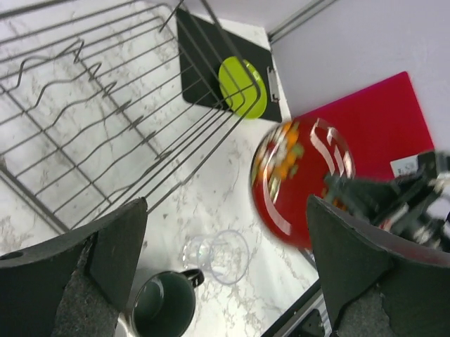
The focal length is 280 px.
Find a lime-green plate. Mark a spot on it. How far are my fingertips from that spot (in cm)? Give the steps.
Where the fingertips would meet: pixel (226, 204), depth ≈ 14.9 cm
Lime-green plate: pixel (241, 101), depth ≈ 64.2 cm
Forward = object depth − fingertip depth = 64.2 − 14.9 = 49.3 cm
Right of the fingertips ≈ 3.0 cm
Down from the fingertips ≈ -17.7 cm
Total distance = √(forward² + right² + down²) = √(49.3² + 3.0² + (-17.7)²) = 52.5 cm
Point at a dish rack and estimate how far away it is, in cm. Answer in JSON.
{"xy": [102, 133], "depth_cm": 42.6}
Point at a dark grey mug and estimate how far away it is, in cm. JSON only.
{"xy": [162, 302], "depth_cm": 42.6}
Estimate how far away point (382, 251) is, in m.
0.076
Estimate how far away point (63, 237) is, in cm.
9.1
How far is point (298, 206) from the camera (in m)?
0.330
